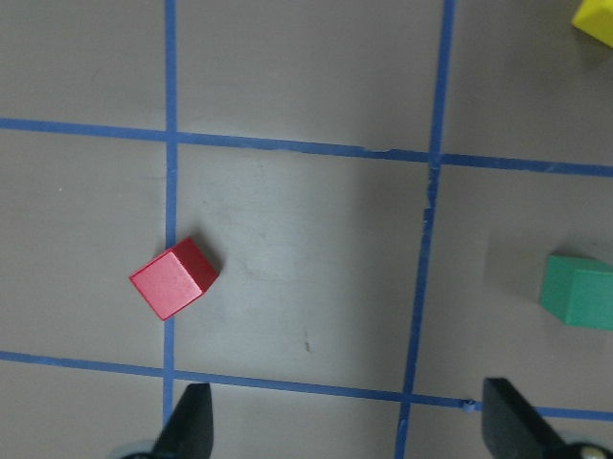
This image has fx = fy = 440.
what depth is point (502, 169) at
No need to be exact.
Around 16 inches
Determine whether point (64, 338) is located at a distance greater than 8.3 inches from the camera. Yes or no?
Yes
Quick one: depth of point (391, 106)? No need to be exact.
Around 15 inches
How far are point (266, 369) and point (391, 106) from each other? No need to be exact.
Around 11 inches
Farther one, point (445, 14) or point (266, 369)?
Point (266, 369)
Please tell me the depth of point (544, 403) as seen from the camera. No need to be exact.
Around 17 inches
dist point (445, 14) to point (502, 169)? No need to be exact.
Around 6 inches
